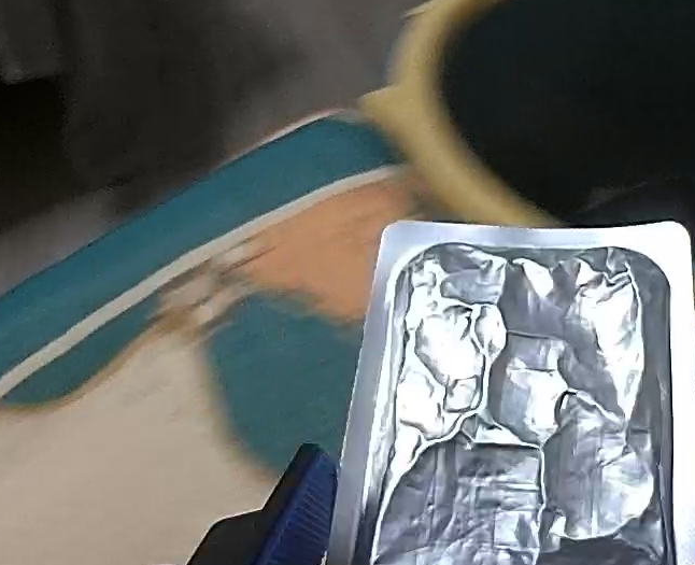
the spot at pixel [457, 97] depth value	0.30 m
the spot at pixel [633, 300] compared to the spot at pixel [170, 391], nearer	the spot at pixel [633, 300]
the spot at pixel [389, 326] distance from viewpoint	0.14 m
